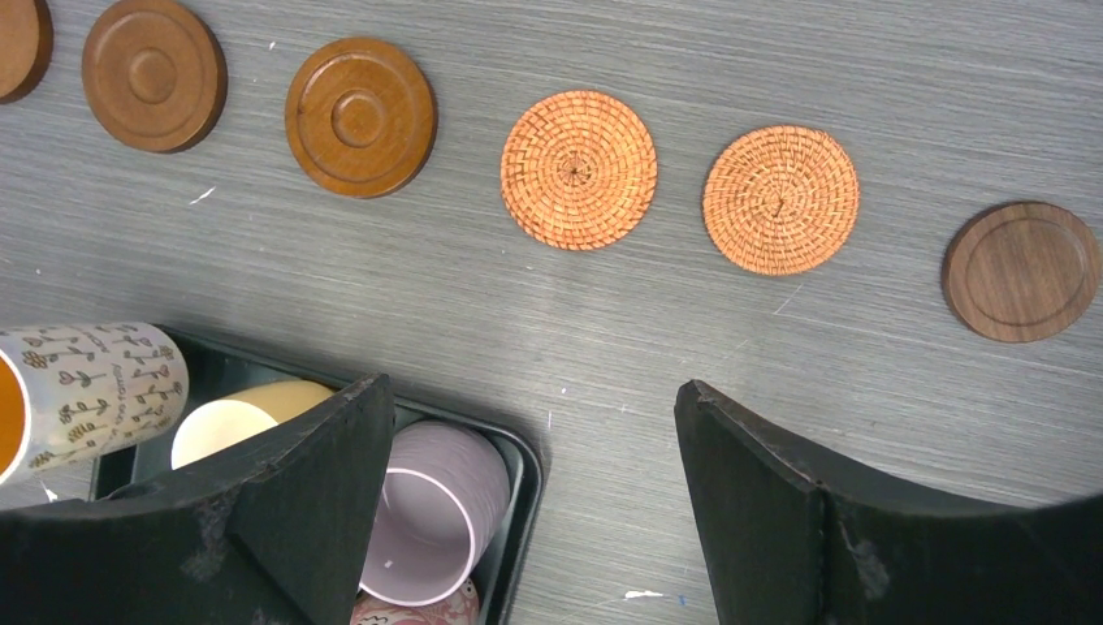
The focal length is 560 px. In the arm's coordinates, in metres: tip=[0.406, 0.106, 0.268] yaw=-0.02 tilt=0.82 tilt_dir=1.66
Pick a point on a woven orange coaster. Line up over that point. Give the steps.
Woven orange coaster: at (580, 168)
Going straight down, the gripper lands at: (579, 322)
Gap right in the image ≈ 0.001 m
Gap up in the image ≈ 0.106 m
Image right, in the arm's axes = (cos(yaw), sin(yaw)) = (cos(-0.02), sin(-0.02)) = (1.000, -0.020)
Image up, in the arm's axes = (-sin(yaw), cos(yaw)) = (0.020, 1.000)
Move = gap right × image right + gap up × image up = 0.001 × (1.000, -0.020) + 0.106 × (0.020, 1.000) = (0.003, 0.106) m
New position = tip + move = (0.406, 0.106) + (0.003, 0.106) = (0.409, 0.212) m
Distance to move = √(0.003² + 0.106²) = 0.106 m
Lined up to begin with (within 0.02 m)? 0.106 ≥ 0.02, so no
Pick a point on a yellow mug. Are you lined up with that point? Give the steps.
Yellow mug: at (239, 416)
Going straight down, the gripper lands at: (579, 322)
Gap right in the image ≈ -0.195 m
Gap up in the image ≈ -0.049 m
Image right, in the arm's axes = (cos(yaw), sin(yaw)) = (cos(-0.02), sin(-0.02)) = (1.000, -0.020)
Image up, in the arm's axes = (-sin(yaw), cos(yaw)) = (0.020, 1.000)
Move = gap right × image right + gap up × image up = -0.195 × (1.000, -0.020) + (-0.049) × (0.020, 1.000) = (-0.196, -0.045) m
New position = tip + move = (0.406, 0.106) + (-0.196, -0.045) = (0.210, 0.061) m
Distance to move = √((-0.196)² + (-0.045)²) = 0.201 m
Lined up (within 0.02 m)? 0.201 ≥ 0.02, so no
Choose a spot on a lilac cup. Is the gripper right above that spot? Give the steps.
Lilac cup: at (446, 485)
Going straight down, the gripper lands at: (579, 322)
Gap right in the image ≈ -0.076 m
Gap up in the image ≈ -0.093 m
Image right, in the arm's axes = (cos(yaw), sin(yaw)) = (cos(-0.02), sin(-0.02)) = (1.000, -0.020)
Image up, in the arm's axes = (-sin(yaw), cos(yaw)) = (0.020, 1.000)
Move = gap right × image right + gap up × image up = -0.076 × (1.000, -0.020) + (-0.093) × (0.020, 1.000) = (-0.078, -0.091) m
New position = tip + move = (0.406, 0.106) + (-0.078, -0.091) = (0.328, 0.015) m
Distance to move = √((-0.078)² + (-0.091)²) = 0.120 m
Lined up (within 0.02 m)? 0.120 ≥ 0.02, so no
